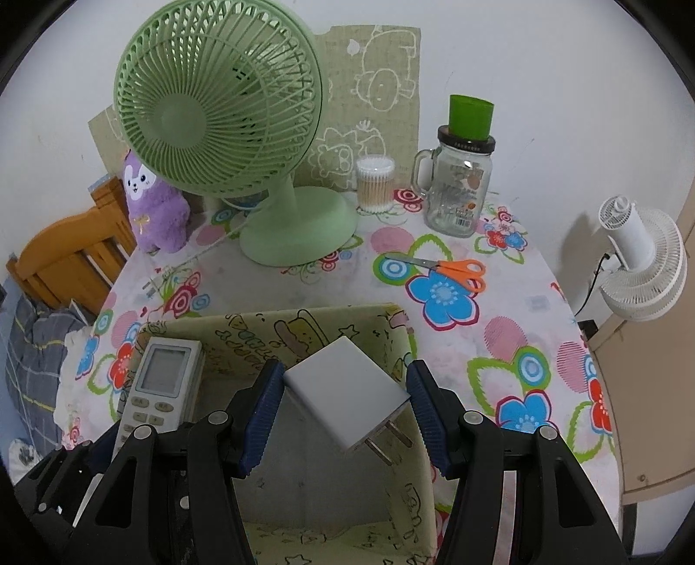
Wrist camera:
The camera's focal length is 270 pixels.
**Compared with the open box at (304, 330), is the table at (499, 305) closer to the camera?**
nope

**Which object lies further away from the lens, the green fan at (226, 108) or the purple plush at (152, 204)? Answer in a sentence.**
Comparing the green fan at (226, 108) with the purple plush at (152, 204), the object at greater depth is the purple plush.

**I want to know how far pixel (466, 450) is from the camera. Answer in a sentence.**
By my estimate, pixel (466, 450) is 6.2 cm from the camera.

